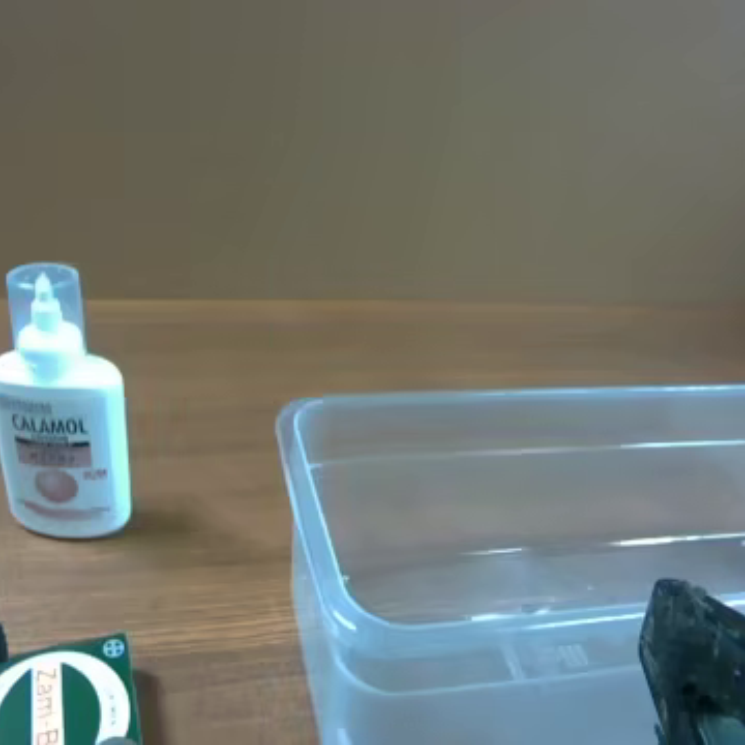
<question>Compute the distance along the gripper's forward axis from the finger tips to the small Calamol bottle.
[A] 312mm [B] 827mm [C] 192mm [D] 508mm</question>
<answer>C</answer>
<question>Which way should I jog the tool to line it up with the small Calamol bottle, left or right?
[A] left [B] right</question>
<answer>A</answer>
